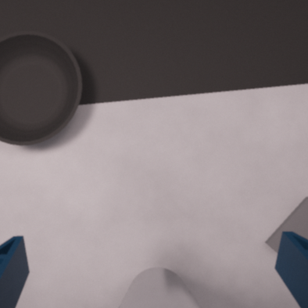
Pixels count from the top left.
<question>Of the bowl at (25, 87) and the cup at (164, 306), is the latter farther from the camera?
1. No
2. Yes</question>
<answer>1</answer>
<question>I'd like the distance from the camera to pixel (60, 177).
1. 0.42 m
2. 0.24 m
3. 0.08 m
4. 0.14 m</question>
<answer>2</answer>
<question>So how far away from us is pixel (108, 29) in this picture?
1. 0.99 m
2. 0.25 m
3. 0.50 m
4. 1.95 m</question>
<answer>2</answer>
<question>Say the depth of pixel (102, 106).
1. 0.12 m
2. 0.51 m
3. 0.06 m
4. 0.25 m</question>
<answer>4</answer>
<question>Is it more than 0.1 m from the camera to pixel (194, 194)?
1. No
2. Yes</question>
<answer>2</answer>
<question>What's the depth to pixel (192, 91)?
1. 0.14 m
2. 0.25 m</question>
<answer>2</answer>
